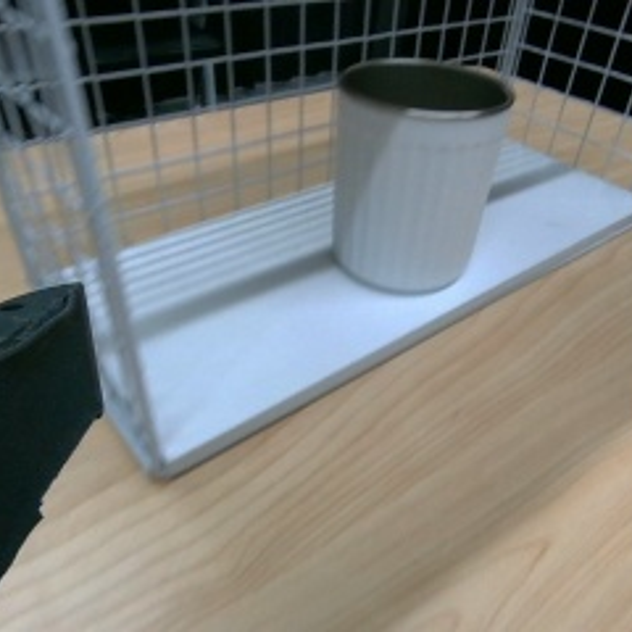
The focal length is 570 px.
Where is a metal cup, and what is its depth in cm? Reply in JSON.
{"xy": [420, 169], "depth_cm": 25.8}
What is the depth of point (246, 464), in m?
0.24
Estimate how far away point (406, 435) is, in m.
0.26
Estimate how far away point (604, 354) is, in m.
0.31
